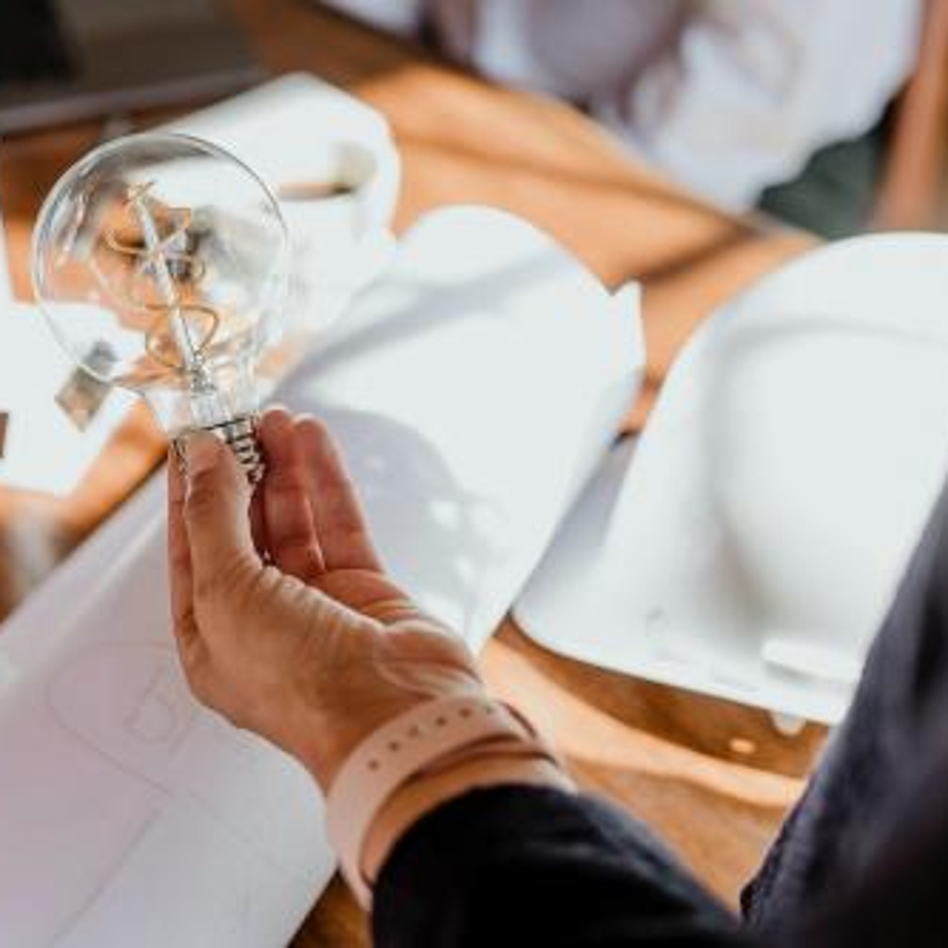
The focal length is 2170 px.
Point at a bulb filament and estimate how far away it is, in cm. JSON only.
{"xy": [166, 274], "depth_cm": 66.8}
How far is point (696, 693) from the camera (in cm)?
68.6
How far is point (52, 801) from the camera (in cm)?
59.7
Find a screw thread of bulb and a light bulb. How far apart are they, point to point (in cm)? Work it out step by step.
Screw thread of bulb: pixel (237, 445), depth ≈ 63.8 cm
Light bulb: pixel (166, 280), depth ≈ 66.7 cm
Difference across the image ≈ 5.6 cm
Depth difference = 66.7 - 63.8 = 2.9 cm
Straight-line distance = √(difference across the image² + depth difference²) = √(5.6² + 2.9²) = 6.3 cm
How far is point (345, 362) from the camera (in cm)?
70.8
